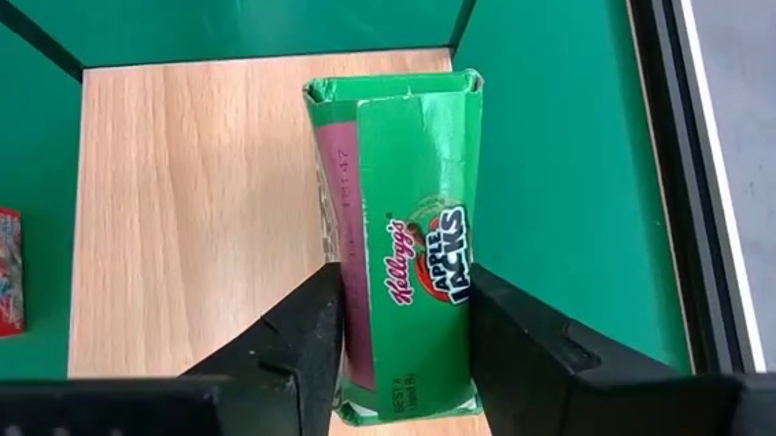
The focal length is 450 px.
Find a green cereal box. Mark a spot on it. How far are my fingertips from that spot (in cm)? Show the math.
Where the fingertips would meet: at (412, 290), depth ≈ 10.9 cm
Green cereal box: at (396, 122), depth ≈ 8.7 cm
Forward = object depth − fingertip depth = 8.7 − 10.9 = -2.2 cm
Right of the fingertips ≈ -0.5 cm
Down from the fingertips ≈ -3.6 cm
Total distance = √(forward² + right² + down²) = √((-2.2)² + (-0.5)² + (-3.6)²) = 4.2 cm
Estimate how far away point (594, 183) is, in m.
0.27
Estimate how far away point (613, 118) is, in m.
0.28
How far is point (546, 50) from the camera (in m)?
0.29
